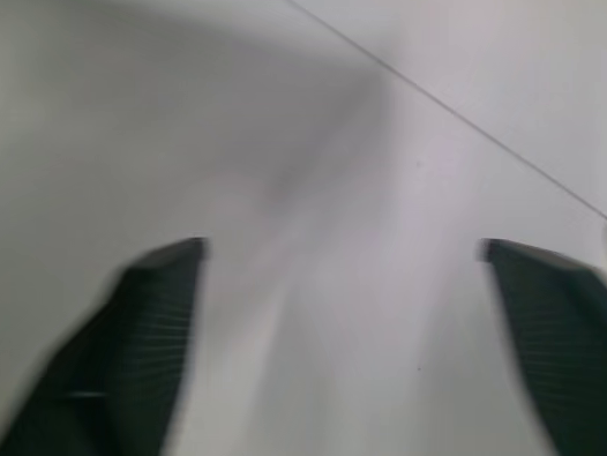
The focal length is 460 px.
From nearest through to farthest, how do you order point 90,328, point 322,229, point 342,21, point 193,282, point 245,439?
1. point 90,328
2. point 193,282
3. point 245,439
4. point 322,229
5. point 342,21

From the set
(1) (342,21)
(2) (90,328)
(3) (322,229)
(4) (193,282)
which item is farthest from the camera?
(1) (342,21)

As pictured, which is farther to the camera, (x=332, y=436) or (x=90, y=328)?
(x=332, y=436)

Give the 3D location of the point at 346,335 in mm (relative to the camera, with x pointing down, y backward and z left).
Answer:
(35, -151, -14)

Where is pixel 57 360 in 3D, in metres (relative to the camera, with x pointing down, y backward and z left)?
(0.018, -0.062, 0.034)

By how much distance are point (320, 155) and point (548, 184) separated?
11.1 cm

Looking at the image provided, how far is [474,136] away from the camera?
8.43 inches

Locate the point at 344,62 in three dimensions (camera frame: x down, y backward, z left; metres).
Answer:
(-0.080, -0.216, -0.020)

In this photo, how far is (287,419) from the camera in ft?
0.438

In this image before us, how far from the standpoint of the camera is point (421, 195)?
19.0cm

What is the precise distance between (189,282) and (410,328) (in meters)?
0.093

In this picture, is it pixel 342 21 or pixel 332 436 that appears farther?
pixel 342 21

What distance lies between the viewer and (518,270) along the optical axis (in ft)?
0.284

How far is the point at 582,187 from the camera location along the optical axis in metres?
0.215

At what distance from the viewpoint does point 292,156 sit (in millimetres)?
181

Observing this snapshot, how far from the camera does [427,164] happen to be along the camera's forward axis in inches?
7.84

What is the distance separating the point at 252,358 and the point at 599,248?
0.524 feet

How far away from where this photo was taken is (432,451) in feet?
0.455

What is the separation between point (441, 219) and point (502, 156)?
2.16 inches

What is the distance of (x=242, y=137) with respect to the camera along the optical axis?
0.178 metres

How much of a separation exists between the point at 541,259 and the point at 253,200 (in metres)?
0.106

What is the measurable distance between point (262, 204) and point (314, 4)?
127 millimetres
